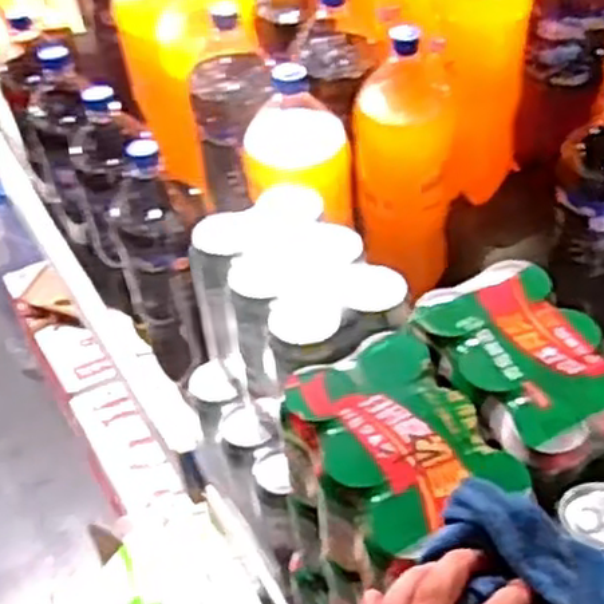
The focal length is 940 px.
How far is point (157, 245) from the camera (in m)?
1.076
